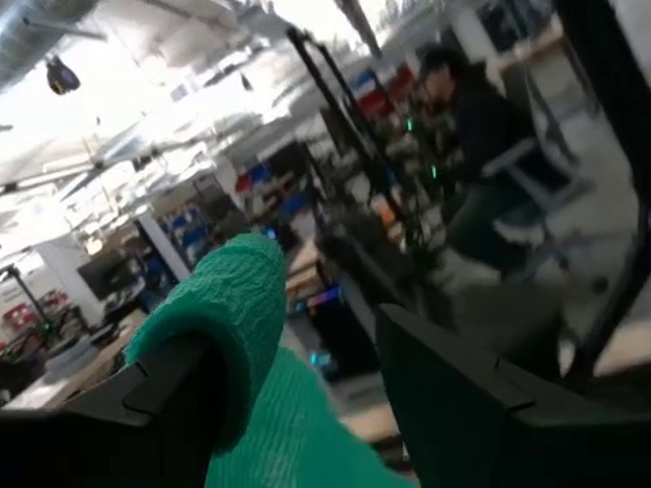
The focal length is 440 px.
Operator: If I'm looking through this camera, how far away is the cloth located at (244, 307)?
A) 77 cm
B) 9 cm
C) 18 cm
D) 38 cm
Robot: B) 9 cm
Operator: Looking at the gripper, is the cloth located at (244, 307) off to its left or its right?
A) right
B) left
Robot: B) left
